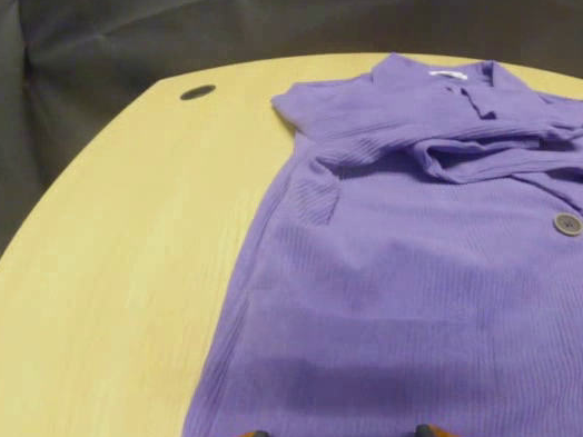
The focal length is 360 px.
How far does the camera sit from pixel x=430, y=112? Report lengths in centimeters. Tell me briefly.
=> Looking through the camera, pixel x=430, y=112 is about 32.2 cm away.
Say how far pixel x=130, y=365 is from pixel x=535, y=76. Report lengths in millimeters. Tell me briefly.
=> The segment joining pixel x=130, y=365 and pixel x=535, y=76 has a length of 718 mm.
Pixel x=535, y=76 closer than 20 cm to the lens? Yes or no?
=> No.
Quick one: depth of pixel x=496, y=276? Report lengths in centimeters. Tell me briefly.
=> From where the picture was taken, pixel x=496, y=276 is about 18.4 cm away.
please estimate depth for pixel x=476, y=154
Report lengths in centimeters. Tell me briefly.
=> Looking through the camera, pixel x=476, y=154 is about 27.2 cm away.
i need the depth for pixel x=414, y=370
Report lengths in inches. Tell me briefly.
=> Pixel x=414, y=370 is at a depth of 5.9 in.
